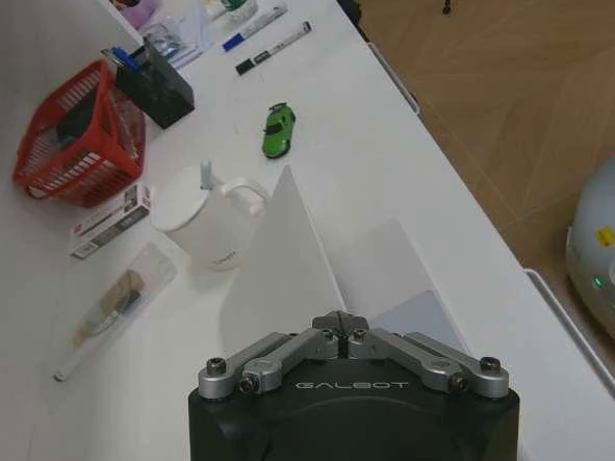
How far off is the white mug at (208, 224) from whoever took this picture? Roughly is fine. Write numbers in words.
forty-three centimetres
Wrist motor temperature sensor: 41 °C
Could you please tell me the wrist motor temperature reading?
The wrist motor temperature reading is 41 °C.
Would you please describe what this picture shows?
A black and silver gripper is over a white table with a white mug, a green toy car, markers, a black pen holder, a red basket and some thin sheets, beside a brown floor.
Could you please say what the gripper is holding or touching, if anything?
Apparently a thin white sheet.
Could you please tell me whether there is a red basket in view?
Yes, there is a red basket in view.
